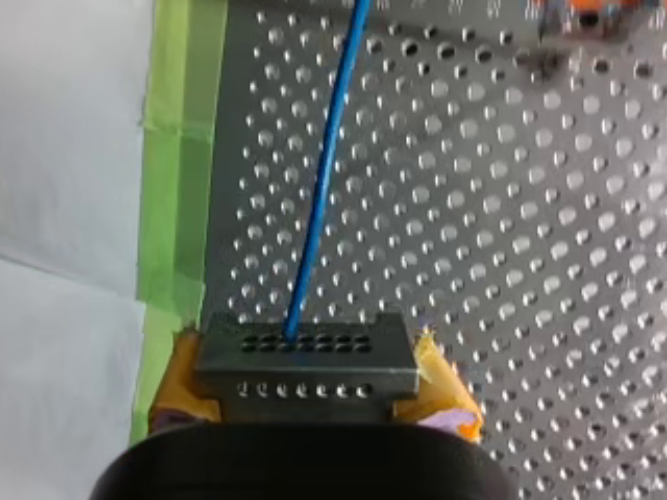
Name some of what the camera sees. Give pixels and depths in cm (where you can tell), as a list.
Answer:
- grey connector [301, 351]: 11.9 cm
- orange-tipped clip [599, 11]
- blue cable [326, 178]

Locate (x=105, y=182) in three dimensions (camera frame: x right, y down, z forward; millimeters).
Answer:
(-156, -46, 424)

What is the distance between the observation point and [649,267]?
0.35 metres

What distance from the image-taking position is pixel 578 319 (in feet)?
1.18

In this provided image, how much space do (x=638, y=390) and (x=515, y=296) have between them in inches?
3.26

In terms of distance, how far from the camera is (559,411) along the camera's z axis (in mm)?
370

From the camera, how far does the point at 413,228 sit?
37.6 centimetres

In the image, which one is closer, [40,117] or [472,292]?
[472,292]

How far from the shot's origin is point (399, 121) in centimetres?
36.8

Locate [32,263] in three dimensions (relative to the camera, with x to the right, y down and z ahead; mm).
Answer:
(-222, 10, 453)

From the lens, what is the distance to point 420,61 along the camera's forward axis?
14.15 inches

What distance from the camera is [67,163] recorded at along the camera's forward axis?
430 mm

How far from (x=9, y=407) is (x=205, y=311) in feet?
0.68

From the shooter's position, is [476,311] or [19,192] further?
[19,192]

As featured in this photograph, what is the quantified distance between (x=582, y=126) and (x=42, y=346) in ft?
1.30

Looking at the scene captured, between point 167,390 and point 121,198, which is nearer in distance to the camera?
point 167,390

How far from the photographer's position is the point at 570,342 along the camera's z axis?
36.3 cm

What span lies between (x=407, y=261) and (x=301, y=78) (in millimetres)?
127
